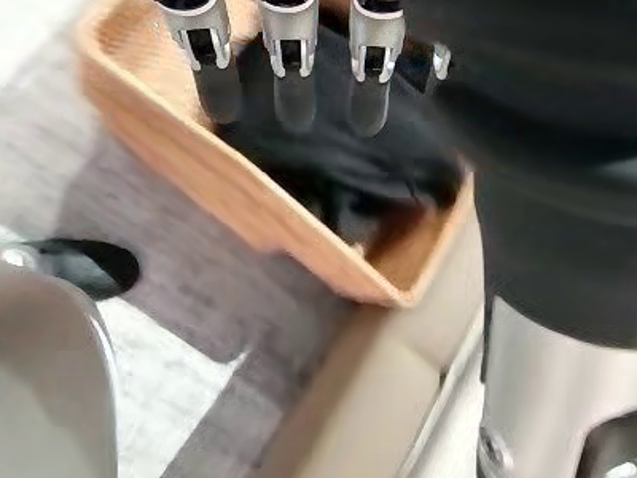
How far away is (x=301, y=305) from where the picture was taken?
66.3 cm

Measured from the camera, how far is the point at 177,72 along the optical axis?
0.504 m

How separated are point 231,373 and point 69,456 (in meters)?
0.472

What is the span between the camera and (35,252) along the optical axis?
0.503 metres

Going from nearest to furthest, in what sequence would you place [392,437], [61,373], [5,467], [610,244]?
[610,244], [5,467], [61,373], [392,437]

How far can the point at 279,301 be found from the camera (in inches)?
25.59

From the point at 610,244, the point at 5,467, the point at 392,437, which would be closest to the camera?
the point at 610,244

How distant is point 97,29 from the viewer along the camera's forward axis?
386 millimetres

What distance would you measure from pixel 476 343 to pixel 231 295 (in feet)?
0.999

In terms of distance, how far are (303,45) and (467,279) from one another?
38.8 cm

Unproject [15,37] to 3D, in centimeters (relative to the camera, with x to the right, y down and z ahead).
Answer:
(-34.1, -22.7, 54.9)

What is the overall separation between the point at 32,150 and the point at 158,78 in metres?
0.176

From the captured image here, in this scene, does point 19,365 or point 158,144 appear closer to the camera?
point 19,365

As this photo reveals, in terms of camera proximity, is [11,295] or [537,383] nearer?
[537,383]

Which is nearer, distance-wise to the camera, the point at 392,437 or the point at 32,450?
the point at 32,450

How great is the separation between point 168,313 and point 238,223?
0.138 metres

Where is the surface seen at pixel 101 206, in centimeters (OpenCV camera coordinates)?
(-25.2, -3.8, 57.1)

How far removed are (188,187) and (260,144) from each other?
0.138m

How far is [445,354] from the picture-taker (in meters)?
0.475

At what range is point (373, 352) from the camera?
1.557 feet

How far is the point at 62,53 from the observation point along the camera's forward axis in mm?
568

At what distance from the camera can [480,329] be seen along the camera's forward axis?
482mm

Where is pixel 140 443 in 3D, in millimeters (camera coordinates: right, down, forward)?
(-202, 233, 566)
